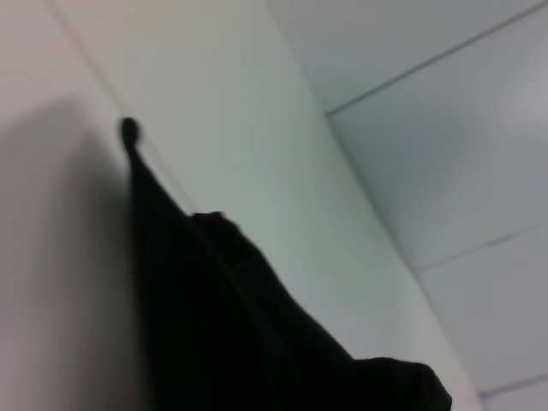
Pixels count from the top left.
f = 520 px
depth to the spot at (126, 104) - 0.33 meters
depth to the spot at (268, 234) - 0.46 meters
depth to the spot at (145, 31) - 0.40 meters
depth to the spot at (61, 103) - 0.27 meters
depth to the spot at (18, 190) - 0.22 meters
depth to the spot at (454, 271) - 1.03 meters
